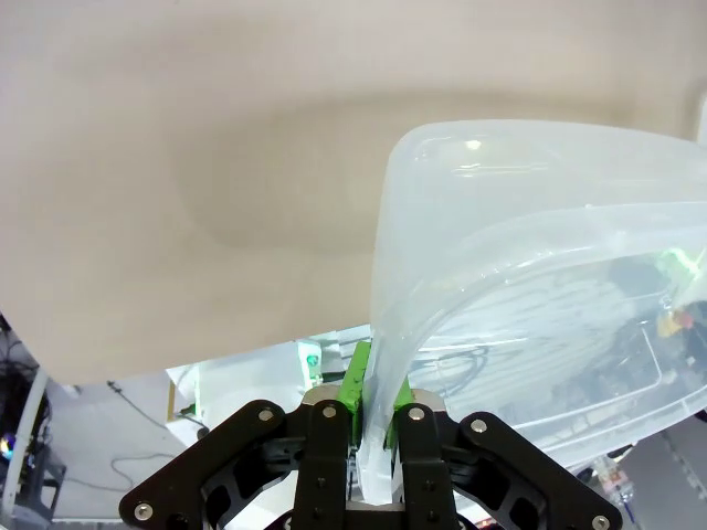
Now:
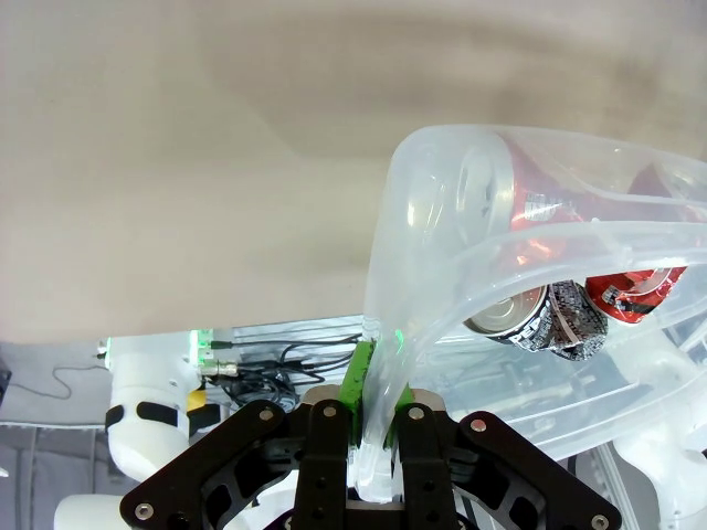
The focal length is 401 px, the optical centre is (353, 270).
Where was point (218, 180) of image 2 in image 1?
[384, 97]
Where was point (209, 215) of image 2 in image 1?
[371, 147]
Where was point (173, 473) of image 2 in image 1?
on the gripper
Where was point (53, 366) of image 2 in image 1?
[111, 457]
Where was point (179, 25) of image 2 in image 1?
out of view
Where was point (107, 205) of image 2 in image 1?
[241, 140]
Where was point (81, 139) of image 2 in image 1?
[216, 46]
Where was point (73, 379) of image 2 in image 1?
[133, 469]
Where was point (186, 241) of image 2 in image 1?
[339, 187]
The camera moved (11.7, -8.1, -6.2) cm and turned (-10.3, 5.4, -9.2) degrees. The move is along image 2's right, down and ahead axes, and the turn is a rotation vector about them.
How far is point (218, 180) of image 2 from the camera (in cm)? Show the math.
Match in image 1: (384, 97)
Lens distortion: too large to triangulate
Estimated depth ~ 27.6 cm
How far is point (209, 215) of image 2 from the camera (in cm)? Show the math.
Match in image 1: (371, 147)
Lens distortion: too large to triangulate
Estimated depth ~ 29.7 cm
